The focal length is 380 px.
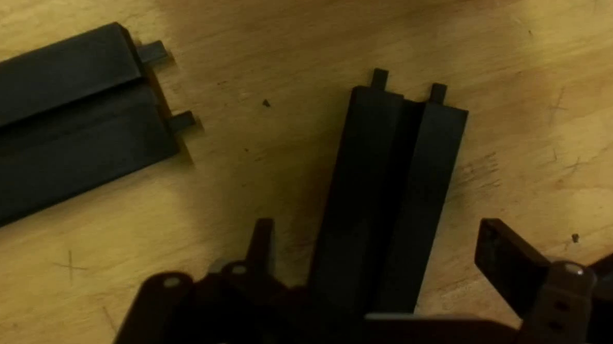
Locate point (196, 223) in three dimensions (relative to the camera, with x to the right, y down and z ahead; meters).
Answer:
(-0.063, 0.030, 0.216)

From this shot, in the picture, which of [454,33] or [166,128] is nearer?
[166,128]

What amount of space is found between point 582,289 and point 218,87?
0.179 meters

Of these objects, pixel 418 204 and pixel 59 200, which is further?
pixel 418 204

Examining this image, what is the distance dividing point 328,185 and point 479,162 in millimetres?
93

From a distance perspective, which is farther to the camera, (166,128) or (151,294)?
(166,128)

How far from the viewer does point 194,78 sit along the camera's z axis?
0.205m

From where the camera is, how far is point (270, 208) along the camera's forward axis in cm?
22.0

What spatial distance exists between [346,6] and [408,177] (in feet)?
0.327

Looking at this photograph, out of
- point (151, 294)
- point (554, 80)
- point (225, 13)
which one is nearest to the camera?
point (151, 294)

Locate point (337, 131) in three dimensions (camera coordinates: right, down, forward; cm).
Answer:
(1.7, -2.3, 21.8)

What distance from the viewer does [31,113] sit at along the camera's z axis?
0.549 ft

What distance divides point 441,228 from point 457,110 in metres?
0.073

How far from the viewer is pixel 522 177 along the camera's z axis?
23.5cm

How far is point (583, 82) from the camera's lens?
0.230m

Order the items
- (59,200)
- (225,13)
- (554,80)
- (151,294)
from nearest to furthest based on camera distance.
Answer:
(151,294)
(59,200)
(225,13)
(554,80)

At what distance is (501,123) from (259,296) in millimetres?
193

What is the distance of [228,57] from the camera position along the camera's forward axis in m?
0.205

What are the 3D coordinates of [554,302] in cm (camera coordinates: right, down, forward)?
(6.1, 3.2, 9.2)

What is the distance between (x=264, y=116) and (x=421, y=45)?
9.7 centimetres

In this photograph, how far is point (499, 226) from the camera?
0.147m

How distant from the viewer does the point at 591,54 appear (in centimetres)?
22.7

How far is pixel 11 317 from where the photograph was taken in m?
0.212
